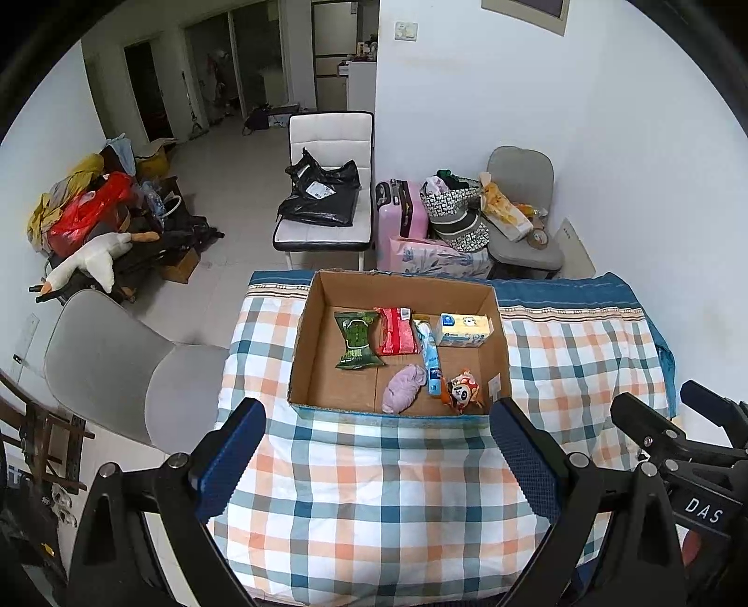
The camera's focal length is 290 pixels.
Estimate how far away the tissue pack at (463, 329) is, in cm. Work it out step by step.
True size ≈ 6.4 cm
Edges: (462, 347), (464, 314)
Size in the image = sqrt((464 - 462)^2 + (347 - 314)^2) = 33 px
Distance = focal length * true size / size in the image = 290 * 6.4 / 33 = 56.2 cm
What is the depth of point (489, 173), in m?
1.210
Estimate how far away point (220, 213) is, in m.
1.976
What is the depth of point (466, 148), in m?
1.180
